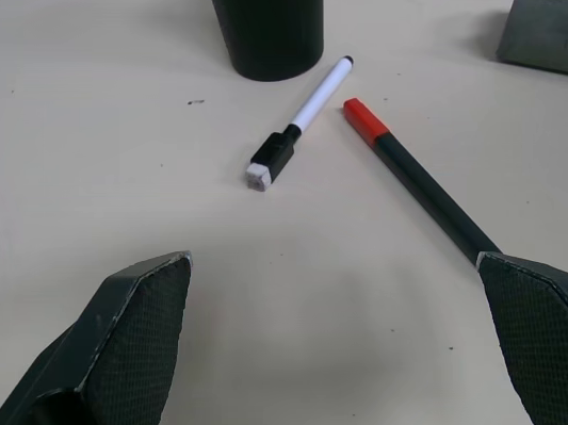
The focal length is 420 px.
The estimated depth of the surface at (517, 41) from the camera is 23cm.
The camera is separated from the surface at (327, 50) by 27cm.
The Euclidean distance from the surface at (517, 41) to the surface at (144, 277) measures 24cm.
Of the surface at (258, 150) and the surface at (489, 38), the one sitting further away is the surface at (489, 38).
Measured point to point, the surface at (237, 373) and the surface at (258, 150) are 11cm apart.
